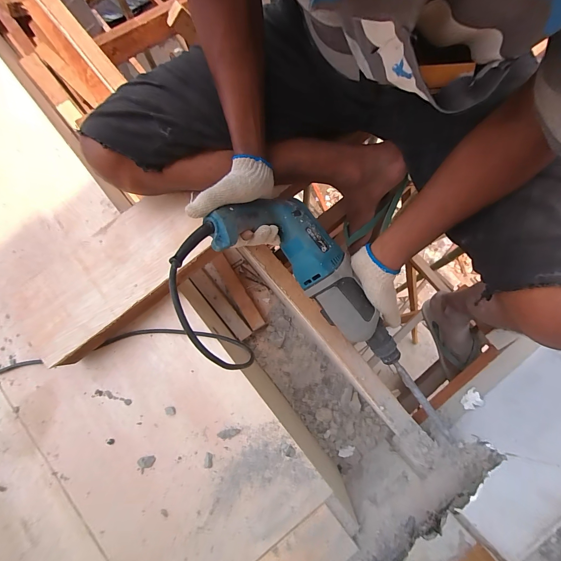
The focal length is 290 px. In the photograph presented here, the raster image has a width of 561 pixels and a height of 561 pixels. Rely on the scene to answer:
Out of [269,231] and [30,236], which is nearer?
[269,231]

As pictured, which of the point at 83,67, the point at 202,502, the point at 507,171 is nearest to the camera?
the point at 507,171

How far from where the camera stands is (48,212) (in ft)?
2.011

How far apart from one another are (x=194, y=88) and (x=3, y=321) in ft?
1.787

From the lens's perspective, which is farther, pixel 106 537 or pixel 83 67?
pixel 83 67

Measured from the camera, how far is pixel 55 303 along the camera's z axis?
0.481m

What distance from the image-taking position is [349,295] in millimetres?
474

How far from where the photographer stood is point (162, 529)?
483 mm

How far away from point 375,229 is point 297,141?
0.247 metres

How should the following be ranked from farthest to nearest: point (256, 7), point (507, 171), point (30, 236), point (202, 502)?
point (30, 236), point (202, 502), point (256, 7), point (507, 171)

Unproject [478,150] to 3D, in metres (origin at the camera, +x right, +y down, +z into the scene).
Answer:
(0.234, -0.154, 0.344)

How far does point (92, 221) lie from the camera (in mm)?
586

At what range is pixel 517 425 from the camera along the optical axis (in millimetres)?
446

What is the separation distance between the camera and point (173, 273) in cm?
33.2

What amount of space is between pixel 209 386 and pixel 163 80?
49.0cm

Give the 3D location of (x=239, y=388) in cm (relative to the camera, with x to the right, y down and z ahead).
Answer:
(-7.2, 19.2, 52.1)

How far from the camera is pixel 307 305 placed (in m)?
0.558

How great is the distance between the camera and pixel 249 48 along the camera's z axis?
0.382m

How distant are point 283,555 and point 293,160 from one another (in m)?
0.645

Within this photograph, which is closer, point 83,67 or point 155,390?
point 155,390

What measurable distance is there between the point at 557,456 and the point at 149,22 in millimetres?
1185

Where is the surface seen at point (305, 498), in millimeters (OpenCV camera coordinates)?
(42, 360, 482)

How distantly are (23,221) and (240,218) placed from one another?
50.7 cm
